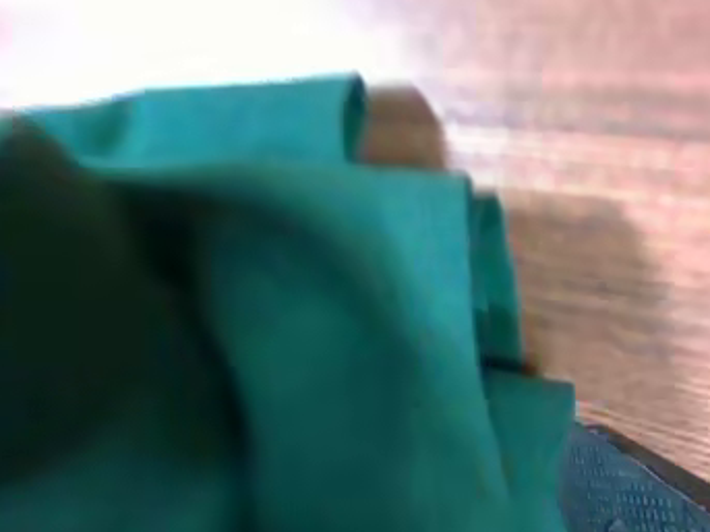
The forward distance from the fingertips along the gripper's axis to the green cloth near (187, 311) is 103 mm.
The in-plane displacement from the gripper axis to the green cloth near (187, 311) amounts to 26 mm left and 44 mm down.
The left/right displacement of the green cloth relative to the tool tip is 26 mm left.
